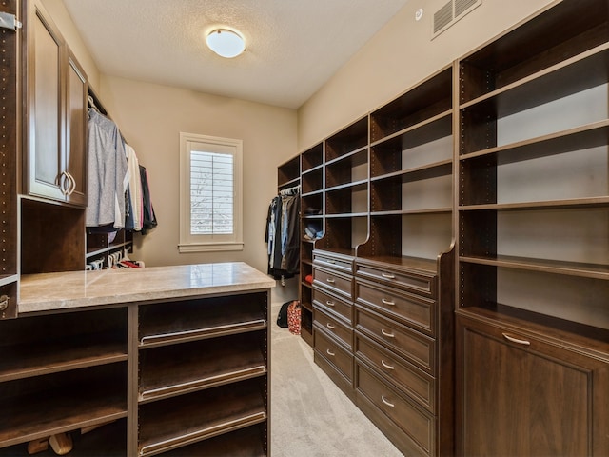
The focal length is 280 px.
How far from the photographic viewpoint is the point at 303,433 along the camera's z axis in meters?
1.76

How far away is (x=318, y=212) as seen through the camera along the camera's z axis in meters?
3.40

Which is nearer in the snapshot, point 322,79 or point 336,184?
point 336,184

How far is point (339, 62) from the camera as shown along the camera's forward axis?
9.96 feet

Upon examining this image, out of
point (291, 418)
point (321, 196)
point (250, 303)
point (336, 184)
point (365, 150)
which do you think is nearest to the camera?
point (250, 303)

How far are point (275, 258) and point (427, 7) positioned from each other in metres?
2.76

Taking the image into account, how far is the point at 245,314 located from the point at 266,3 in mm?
2351

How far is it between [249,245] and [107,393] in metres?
2.81

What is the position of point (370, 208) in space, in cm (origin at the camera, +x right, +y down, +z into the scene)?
(50, -15, 212)

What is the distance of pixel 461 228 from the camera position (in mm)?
1459

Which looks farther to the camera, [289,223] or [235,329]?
[289,223]

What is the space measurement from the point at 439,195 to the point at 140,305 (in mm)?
1859

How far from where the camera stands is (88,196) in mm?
1776

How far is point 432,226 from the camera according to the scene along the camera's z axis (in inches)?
77.9

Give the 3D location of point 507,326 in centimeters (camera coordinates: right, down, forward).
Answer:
(88, 42, 123)

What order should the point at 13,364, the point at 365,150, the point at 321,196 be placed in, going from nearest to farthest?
the point at 13,364 → the point at 365,150 → the point at 321,196

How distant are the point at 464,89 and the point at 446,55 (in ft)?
2.14

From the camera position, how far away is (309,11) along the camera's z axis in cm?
231

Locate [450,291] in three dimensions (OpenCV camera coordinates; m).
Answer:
(0.75, 0.32, 1.45)

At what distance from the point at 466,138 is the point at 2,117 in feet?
6.43

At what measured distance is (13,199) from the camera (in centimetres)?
98

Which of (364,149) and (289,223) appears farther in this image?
(289,223)

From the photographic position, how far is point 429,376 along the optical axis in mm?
1460
